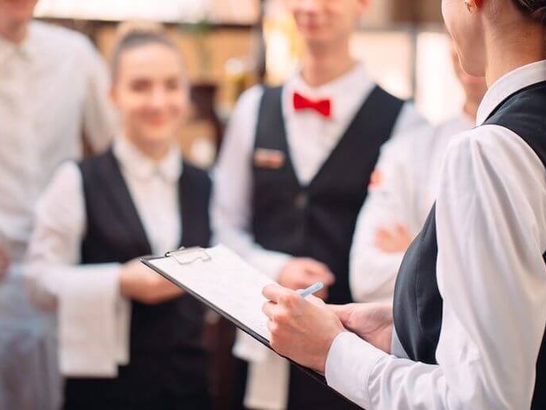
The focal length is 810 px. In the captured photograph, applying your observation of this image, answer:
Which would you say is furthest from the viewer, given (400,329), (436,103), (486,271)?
(436,103)

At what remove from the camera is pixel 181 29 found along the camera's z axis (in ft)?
15.0

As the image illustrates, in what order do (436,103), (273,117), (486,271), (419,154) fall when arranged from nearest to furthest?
(486,271)
(419,154)
(273,117)
(436,103)

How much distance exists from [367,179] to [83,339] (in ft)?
2.82

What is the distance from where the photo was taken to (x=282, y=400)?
218cm

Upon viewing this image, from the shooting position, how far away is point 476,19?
1025 mm

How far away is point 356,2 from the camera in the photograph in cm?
218

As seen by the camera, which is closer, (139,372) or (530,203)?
(530,203)

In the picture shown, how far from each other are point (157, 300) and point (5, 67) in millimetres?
749

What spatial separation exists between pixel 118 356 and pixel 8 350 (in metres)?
0.35

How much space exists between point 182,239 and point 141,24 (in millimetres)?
693

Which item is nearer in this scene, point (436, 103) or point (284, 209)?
point (284, 209)

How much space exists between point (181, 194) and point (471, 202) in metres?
1.47

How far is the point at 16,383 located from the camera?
2.29m

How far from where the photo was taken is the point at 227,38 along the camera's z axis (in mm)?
4627

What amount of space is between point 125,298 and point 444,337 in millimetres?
1340

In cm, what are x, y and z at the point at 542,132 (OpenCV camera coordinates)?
(32, -9, 96)

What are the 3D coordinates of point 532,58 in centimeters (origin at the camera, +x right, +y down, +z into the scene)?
(33, -19, 103)

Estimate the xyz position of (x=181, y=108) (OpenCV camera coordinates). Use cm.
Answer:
(-26, -28, 231)

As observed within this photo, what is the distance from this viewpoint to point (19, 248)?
2.25 meters

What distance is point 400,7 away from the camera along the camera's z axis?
5.29m

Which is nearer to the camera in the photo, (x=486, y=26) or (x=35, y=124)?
(x=486, y=26)

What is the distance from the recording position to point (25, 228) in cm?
225
